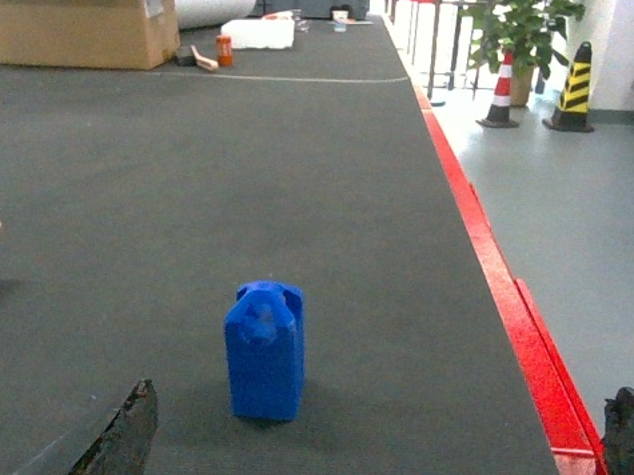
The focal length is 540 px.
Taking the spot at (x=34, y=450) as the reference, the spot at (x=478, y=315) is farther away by 14 cm.
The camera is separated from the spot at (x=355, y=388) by 39 cm.
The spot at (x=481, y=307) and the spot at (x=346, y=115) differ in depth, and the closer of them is the spot at (x=481, y=307).
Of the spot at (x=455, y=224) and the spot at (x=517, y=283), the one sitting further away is the spot at (x=455, y=224).
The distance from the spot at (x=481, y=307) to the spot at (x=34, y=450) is 37 cm.
